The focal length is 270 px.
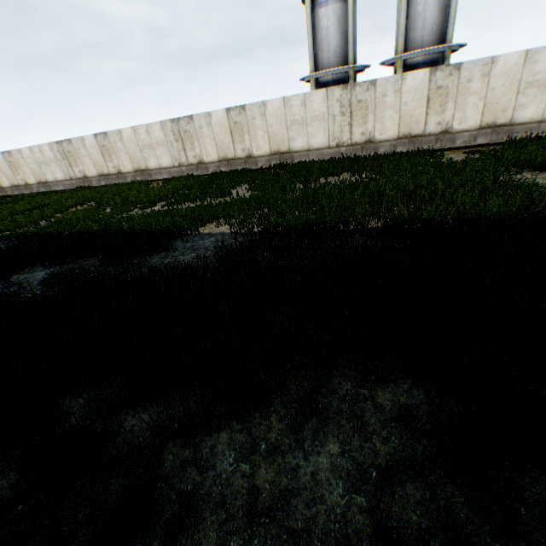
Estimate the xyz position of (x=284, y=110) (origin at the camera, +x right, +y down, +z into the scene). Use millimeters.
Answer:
(665, -9381, 15758)

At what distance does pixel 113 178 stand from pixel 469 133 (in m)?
24.0

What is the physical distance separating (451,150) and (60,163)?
28.2 m

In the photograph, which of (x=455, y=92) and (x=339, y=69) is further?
(x=339, y=69)

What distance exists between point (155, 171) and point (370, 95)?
49.6 ft

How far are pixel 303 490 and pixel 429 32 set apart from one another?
78.5ft

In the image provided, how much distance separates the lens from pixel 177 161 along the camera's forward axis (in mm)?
19344

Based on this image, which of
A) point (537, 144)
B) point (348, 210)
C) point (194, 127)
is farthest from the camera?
point (194, 127)

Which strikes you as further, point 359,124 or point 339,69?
point 339,69

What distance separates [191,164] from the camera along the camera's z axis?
19.1m

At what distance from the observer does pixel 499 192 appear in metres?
6.42

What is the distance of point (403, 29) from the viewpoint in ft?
55.5

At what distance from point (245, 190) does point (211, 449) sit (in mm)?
11913

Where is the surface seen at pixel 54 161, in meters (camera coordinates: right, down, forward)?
(-18.16, -9.24, 22.66)

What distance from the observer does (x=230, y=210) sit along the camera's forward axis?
8961mm

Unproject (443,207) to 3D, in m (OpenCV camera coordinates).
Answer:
(3.86, -1.48, 6.20)

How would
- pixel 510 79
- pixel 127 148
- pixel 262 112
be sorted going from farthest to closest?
pixel 127 148
pixel 262 112
pixel 510 79

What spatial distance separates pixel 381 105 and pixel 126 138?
56.1ft

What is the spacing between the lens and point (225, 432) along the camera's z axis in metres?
2.80

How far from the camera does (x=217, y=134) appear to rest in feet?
57.6

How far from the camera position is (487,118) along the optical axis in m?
13.3

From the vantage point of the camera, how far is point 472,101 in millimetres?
13195

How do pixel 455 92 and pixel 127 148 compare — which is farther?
pixel 127 148
